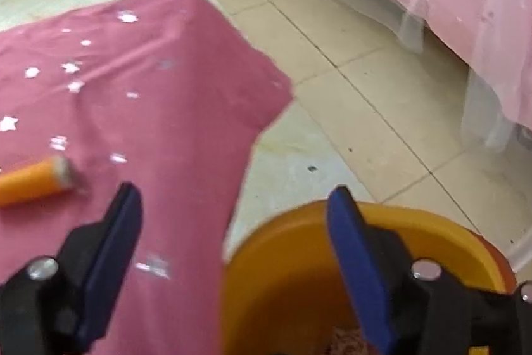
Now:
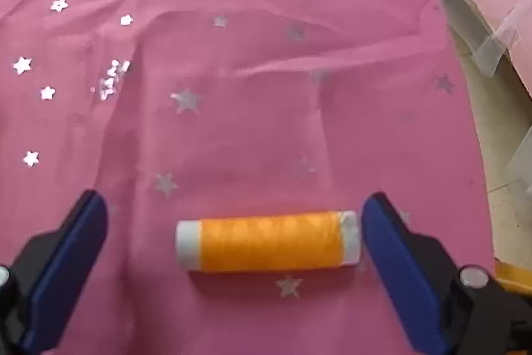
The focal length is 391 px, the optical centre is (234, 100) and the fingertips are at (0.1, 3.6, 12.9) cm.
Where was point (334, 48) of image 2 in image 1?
[97, 66]
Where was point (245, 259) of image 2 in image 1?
[11, 192]
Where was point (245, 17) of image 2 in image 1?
[45, 65]
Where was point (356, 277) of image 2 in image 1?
[76, 195]
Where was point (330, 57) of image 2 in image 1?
[92, 72]
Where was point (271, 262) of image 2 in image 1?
[23, 191]
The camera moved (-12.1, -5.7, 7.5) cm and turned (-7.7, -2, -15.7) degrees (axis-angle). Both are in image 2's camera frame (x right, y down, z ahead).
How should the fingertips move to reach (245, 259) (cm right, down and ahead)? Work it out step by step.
In image 1: (11, 192)
Lens distortion: too large to triangulate
Depth by eye ≈ 11.2 cm
Right of the camera ≈ 0.3 cm
Down from the camera ≈ 4.8 cm
From the fingertips = (right, down, depth) − fingertips = (0.3, 4.8, 11.2) − (0.1, 3.6, 12.9) = (0.2, 1.2, -1.7) cm
Would the fingertips close on that exact spot? yes
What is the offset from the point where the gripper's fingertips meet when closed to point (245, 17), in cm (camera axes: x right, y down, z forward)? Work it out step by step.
In image 1: (45, 65)
Lens distortion: too large to triangulate
Depth by eye ≈ 19.1 cm
Right of the camera = (x − centre x) × depth / focal length = (245 − 234) × 19.1 / 391 = 0.5 cm
Down from the camera = (y − centre y) × depth / focal length = (17 − 100) × 19.1 / 391 = -4.1 cm
From the fingertips = (right, down, depth) − fingertips = (0.5, -4.1, 19.1) − (0.1, 3.6, 12.9) = (0.4, -7.7, 6.2) cm
Would the fingertips close on that exact spot? no
